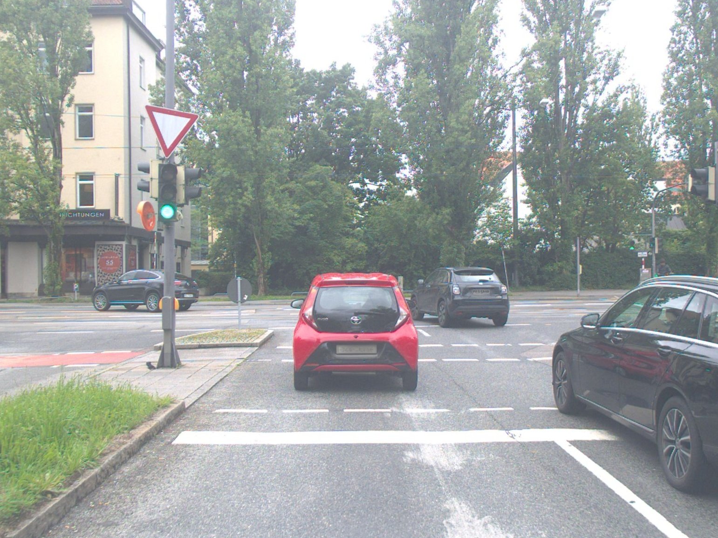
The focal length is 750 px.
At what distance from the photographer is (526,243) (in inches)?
2016

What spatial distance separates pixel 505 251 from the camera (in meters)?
51.1

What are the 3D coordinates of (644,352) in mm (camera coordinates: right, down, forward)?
(2355, 657, 6190)

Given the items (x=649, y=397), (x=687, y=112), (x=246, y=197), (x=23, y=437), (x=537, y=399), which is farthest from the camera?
(x=687, y=112)

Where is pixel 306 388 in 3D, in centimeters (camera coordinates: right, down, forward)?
(-65, 141, 930)

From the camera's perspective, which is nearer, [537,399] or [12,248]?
[537,399]

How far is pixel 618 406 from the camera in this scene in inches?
265

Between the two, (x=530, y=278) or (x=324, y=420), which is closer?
(x=324, y=420)

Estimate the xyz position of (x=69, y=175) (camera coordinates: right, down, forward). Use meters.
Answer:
(-19.10, -5.87, 49.73)

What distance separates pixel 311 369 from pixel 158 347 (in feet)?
21.7

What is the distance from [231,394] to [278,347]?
5760 millimetres

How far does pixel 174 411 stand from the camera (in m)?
7.52

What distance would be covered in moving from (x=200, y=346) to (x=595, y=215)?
41.0 metres

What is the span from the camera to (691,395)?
17.7ft

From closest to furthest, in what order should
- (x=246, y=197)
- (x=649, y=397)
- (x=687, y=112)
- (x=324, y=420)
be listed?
1. (x=649, y=397)
2. (x=324, y=420)
3. (x=246, y=197)
4. (x=687, y=112)

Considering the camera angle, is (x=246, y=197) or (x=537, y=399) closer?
(x=537, y=399)

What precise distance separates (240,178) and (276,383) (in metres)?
31.8

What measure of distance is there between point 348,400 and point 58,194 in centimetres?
3760

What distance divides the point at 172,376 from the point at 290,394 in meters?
2.64

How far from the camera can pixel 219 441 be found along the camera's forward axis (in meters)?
6.62

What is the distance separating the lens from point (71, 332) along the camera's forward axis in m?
20.0

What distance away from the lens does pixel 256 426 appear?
7379 mm

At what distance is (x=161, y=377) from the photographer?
1125 centimetres
